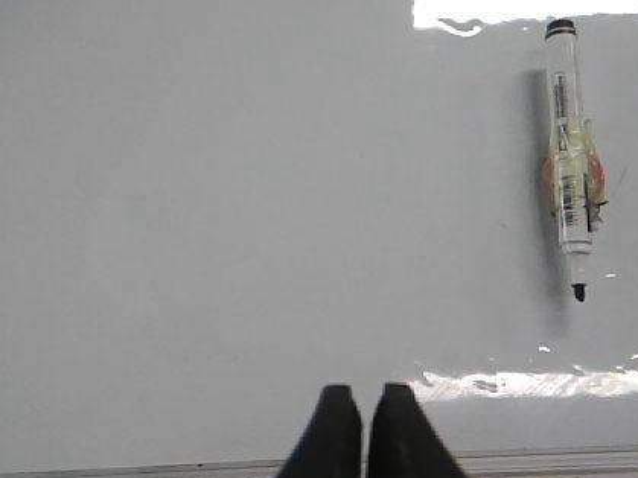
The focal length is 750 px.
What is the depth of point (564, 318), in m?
0.348
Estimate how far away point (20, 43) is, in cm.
38.8
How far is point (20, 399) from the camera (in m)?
0.335
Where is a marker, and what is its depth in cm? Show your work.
Pixel: (573, 175)
Endpoints: (545, 33), (589, 254)
Size in the image = √((589 − 545)² + (254 − 33)²) = 225 px
Actual size ≈ 11.2 cm
Depth = focal length × actual size / size in the image = 750 × 11.2 / 225 = 37.3 cm
